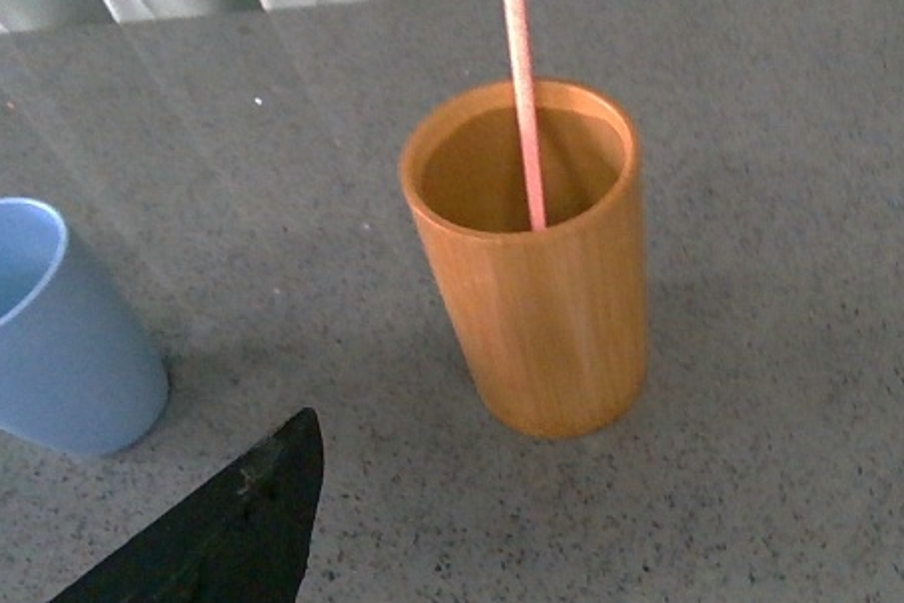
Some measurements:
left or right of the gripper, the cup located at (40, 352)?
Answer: left
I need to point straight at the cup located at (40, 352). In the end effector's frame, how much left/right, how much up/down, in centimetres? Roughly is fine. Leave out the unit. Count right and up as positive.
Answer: (-20, -11)
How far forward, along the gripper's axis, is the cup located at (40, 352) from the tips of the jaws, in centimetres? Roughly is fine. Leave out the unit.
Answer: 16
